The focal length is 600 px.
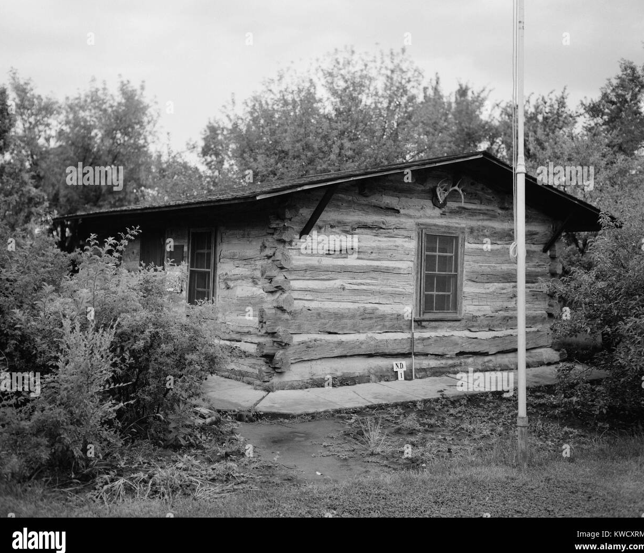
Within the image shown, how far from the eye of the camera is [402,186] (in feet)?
35.6

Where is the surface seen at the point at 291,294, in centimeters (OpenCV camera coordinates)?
(-50, 29, 971)

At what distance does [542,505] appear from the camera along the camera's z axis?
16.5 ft

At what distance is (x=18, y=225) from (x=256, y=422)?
84.5 feet

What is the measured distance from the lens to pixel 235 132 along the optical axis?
106 ft

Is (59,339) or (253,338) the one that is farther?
(253,338)

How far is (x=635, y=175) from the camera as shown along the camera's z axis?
22.1 meters

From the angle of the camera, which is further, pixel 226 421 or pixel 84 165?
pixel 84 165

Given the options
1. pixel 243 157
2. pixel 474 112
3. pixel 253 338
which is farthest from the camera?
pixel 474 112

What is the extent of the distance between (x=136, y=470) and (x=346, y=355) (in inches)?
205

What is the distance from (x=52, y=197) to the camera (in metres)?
33.9

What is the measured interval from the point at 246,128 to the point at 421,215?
2287 cm

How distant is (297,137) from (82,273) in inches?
943

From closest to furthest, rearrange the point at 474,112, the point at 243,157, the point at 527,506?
the point at 527,506 < the point at 243,157 < the point at 474,112

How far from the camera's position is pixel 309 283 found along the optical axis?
32.7ft

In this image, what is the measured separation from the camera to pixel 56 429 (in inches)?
203

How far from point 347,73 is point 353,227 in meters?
24.6

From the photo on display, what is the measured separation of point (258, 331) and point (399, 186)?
3667 millimetres

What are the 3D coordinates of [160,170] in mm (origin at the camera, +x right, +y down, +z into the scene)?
(-10742, -7026, 39775)

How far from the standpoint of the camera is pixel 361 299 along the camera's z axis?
34.4ft

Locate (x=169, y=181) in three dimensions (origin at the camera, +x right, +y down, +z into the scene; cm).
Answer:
(-898, -562, 3533)

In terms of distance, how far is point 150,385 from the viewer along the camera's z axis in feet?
20.6

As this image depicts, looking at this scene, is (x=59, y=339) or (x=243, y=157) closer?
(x=59, y=339)
